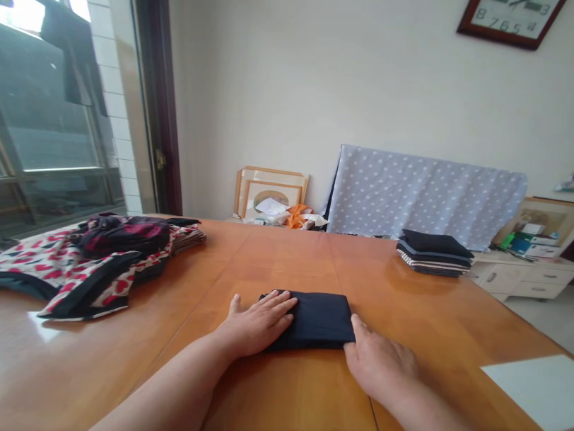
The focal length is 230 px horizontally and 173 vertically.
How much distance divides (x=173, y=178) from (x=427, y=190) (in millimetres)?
1605

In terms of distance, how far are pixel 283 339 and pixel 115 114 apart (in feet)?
5.294

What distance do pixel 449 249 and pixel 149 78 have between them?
1630 millimetres

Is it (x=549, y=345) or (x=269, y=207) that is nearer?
(x=549, y=345)

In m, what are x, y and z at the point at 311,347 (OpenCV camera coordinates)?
(0.038, 0.274, 0.331)

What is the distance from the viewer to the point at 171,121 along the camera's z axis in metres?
1.357

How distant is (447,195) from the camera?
4.665ft

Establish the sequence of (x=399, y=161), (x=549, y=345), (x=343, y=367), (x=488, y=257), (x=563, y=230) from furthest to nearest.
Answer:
1. (x=563, y=230)
2. (x=488, y=257)
3. (x=399, y=161)
4. (x=549, y=345)
5. (x=343, y=367)

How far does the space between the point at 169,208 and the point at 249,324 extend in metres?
1.452

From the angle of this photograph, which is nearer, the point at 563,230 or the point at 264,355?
the point at 264,355

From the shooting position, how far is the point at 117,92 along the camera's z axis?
1280 millimetres

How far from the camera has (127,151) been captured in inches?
56.35

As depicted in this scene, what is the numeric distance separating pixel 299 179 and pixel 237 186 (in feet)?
1.474

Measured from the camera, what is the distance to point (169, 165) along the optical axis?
1444 millimetres

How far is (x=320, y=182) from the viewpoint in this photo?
1688mm

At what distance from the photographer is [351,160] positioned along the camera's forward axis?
1316 mm

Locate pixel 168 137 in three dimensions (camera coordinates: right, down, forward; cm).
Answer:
(-62.1, -54.9, 137.6)

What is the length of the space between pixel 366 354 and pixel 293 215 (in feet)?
4.085

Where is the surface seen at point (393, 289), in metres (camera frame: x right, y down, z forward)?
(0.284, 0.260, 0.548)

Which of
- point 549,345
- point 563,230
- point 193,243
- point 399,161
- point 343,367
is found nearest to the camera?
point 343,367

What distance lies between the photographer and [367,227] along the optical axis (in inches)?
60.30

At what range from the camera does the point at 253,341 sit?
30.7 centimetres

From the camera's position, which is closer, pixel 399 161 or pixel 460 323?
pixel 460 323
